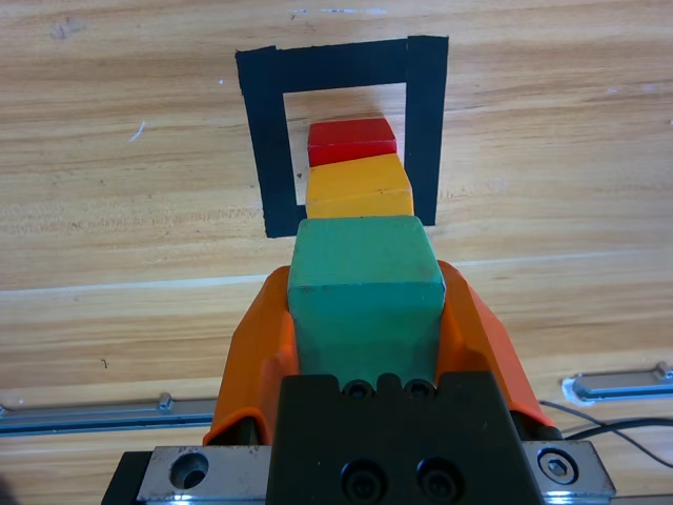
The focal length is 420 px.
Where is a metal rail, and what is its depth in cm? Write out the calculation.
Pixel: (616, 387)
Opposite edges: (616, 372), (619, 400)
Apparent size = √((619 − 616)² + (400 − 372)²) = 28 px
Physical size ≈ 2.1 cm
Depth = focal length × physical size ÷ apparent size = 420 × 2.1 ÷ 28 = 31.5 cm
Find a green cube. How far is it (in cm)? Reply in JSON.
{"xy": [364, 288], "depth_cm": 10.9}
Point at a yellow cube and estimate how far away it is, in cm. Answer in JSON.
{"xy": [355, 188], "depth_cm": 15.9}
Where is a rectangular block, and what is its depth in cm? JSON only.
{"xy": [352, 143], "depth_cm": 18.1}
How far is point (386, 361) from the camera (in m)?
0.12
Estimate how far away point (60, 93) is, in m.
0.21
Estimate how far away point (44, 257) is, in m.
0.26
